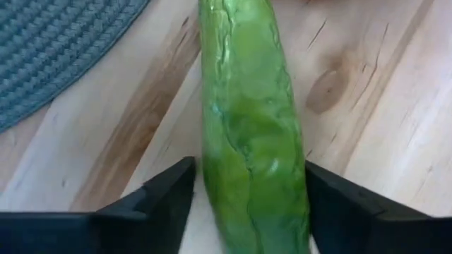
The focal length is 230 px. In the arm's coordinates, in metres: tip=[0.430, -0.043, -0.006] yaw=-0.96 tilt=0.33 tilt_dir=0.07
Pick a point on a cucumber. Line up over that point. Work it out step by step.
Cucumber: pixel (253, 157)
Where the gripper would land: (248, 169)
Gap right in the picture: about -0.006 m (as if seen from straight overhead; perspective puts the point's pixel right of the landing spot)
Gap up in the picture: about 0.012 m
Picture right, in the arm's axes = (cos(yaw), sin(yaw)) = (cos(-0.96), sin(-0.96)) = (0.574, -0.819)
Picture up, in the arm's axes = (-sin(yaw), cos(yaw)) = (0.819, 0.574)
Move = gap right * picture right + gap up * picture up = -0.006 * (0.574, -0.819) + 0.012 * (0.819, 0.574) = (0.006, 0.012) m
Goal = tip + move = (0.430, -0.043) + (0.006, 0.012) = (0.436, -0.031) m
Length of the move = sqrt(0.006^2 + 0.012^2) = 0.013 m
Already lined up (within 0.02 m)? 0.013 < 0.02, so yes
